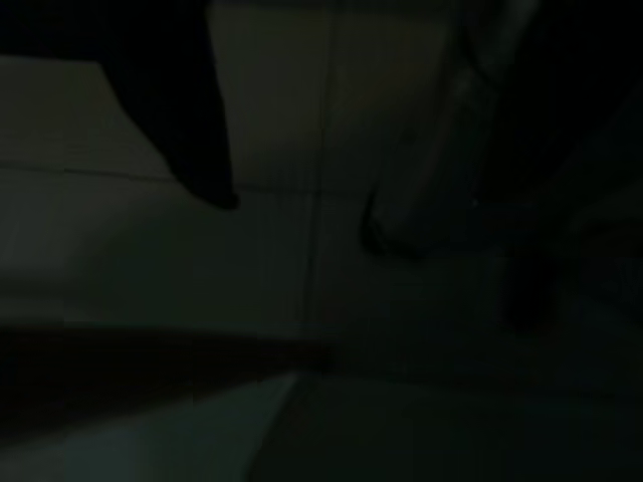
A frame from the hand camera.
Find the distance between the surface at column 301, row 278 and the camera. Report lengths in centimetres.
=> The camera is 63.7 cm from the surface at column 301, row 278.
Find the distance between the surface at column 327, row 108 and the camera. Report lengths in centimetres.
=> It's roughly 64.5 cm from the lens.
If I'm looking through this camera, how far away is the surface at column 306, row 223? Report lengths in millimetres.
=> Around 650 mm.
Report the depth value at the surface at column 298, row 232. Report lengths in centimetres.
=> It's about 64.6 cm away.
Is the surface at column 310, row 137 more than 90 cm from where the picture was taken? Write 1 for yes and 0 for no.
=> 0
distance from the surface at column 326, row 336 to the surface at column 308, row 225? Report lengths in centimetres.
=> 17.5 cm
